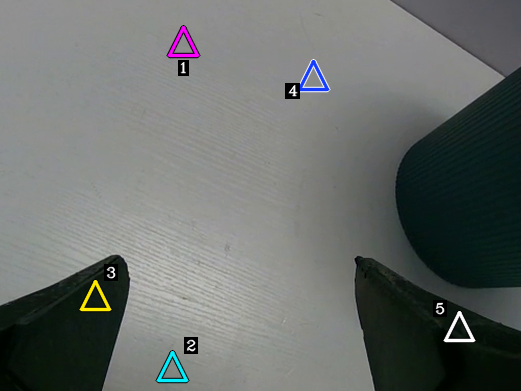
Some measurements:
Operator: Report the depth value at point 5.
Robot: In this image, the depth of point 5 is roughly 8.1 cm.
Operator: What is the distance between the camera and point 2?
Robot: In this image, the depth of point 2 is roughly 27.6 cm.
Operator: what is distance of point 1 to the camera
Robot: Seen from the camera, point 1 lies at a depth of 36.4 cm.
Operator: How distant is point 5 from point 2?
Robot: Point 5 lies at a distance from point 2 of about 23.8 cm.
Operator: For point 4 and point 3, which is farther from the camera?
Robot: Checking point 4 against point 3, the farther from the camera turns out to be point 4.
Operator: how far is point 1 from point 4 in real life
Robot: The Euclidean distance from point 4 to point 1 measures 12.9 cm.
